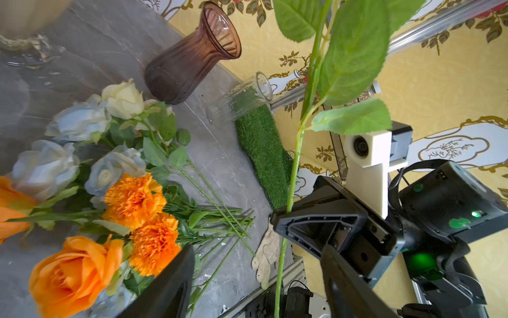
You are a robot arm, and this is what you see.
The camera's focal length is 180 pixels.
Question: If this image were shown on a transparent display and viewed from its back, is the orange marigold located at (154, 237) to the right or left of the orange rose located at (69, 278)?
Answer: left

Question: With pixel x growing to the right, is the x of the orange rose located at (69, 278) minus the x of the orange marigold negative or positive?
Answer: negative

